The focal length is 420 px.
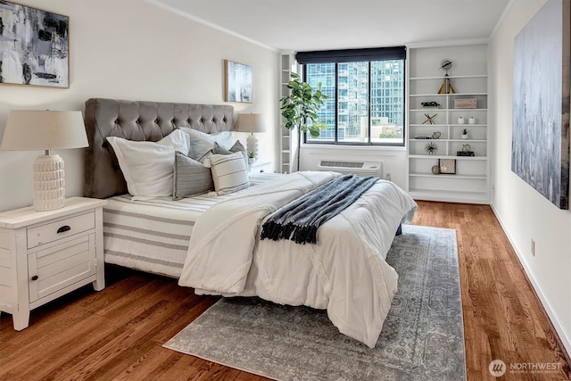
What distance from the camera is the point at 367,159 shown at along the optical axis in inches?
261

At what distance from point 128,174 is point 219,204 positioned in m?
0.92

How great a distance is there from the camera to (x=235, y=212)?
2586 millimetres

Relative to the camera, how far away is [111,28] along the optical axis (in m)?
3.36

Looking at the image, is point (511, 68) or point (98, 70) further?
point (511, 68)

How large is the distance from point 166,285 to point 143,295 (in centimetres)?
20

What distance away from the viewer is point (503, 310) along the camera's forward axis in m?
2.59

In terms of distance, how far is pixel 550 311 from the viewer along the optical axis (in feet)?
8.09

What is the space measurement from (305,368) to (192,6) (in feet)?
11.2

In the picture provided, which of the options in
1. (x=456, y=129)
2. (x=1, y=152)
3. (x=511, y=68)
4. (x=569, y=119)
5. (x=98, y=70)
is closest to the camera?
(x=569, y=119)

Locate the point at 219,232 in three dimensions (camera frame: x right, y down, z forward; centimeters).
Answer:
(-40, 25, 254)

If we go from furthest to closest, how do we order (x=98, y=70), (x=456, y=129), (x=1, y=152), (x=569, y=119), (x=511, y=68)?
1. (x=456, y=129)
2. (x=511, y=68)
3. (x=98, y=70)
4. (x=1, y=152)
5. (x=569, y=119)

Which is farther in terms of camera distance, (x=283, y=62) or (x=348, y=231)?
(x=283, y=62)

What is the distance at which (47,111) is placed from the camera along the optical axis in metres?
2.48

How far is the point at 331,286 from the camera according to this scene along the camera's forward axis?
223 cm

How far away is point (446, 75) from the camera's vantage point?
236 inches

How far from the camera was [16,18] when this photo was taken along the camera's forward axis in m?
2.61

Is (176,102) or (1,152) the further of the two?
(176,102)

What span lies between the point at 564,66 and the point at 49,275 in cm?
308

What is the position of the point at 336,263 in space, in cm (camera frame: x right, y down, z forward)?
(27, 39, 222)

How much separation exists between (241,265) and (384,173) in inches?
180

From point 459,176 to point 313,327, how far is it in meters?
4.46

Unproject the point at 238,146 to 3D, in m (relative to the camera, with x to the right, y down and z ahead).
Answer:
(-0.48, -0.45, 4.27)
